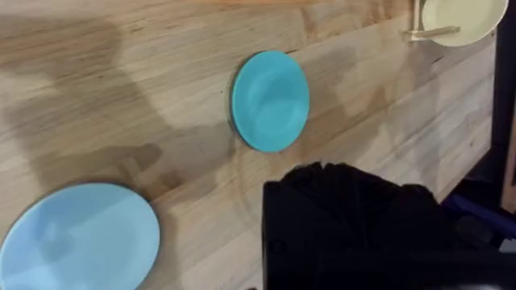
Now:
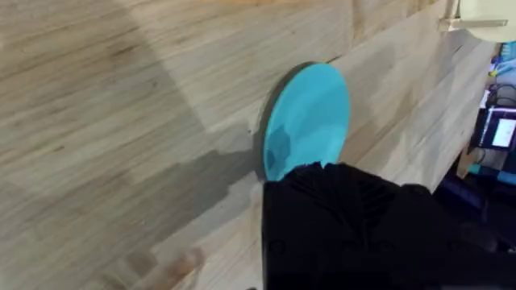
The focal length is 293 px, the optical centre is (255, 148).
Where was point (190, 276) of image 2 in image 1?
[179, 189]
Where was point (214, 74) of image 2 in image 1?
[193, 49]
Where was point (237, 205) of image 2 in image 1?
[215, 145]
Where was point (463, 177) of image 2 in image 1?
[515, 213]
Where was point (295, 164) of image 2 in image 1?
[261, 124]
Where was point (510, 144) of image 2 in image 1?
out of view
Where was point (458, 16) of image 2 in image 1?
[421, 29]
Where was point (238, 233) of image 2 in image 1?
[216, 168]
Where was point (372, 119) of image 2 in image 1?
[341, 106]
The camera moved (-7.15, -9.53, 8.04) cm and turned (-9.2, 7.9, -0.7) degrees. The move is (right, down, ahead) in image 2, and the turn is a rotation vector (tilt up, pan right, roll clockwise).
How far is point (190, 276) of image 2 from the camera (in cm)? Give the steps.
Match in image 1: (179, 189)
Lens distortion: small
Corrected for the turn = (179, 189) rotated by (9.2, -7.9, 0.7) degrees = (135, 141)
Disparity in y = 141 - 276 = -135 px
Pixels from centre = 141 - 148 = -7 px
Depth = (focal length × move down - pixels from centre × move ahead) / disparity = (293 × (-9.53) - (-7) × 8.04) / (-135) = (-2792.29 - (-56.28)) / (-135) = -2736.01 / (-135) = 20.3 cm
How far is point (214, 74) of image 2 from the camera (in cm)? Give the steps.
Match in image 1: (193, 49)
Lens distortion: small
Corrected for the turn = (193, 49) rotated by (9.2, -7.9, 0.7) degrees = (144, -14)
Disparity in y = -14 - 74 = -88 px
Pixels from centre = -14 - 148 = -162 px
Depth = (focal length × move down - pixels from centre × move ahead) / disparity = (293 × (-9.53) - (-162) × 8.04) / (-88) = (-2792.29 - (-1302.48)) / (-88) = -1489.81 / (-88) = 16.9 cm
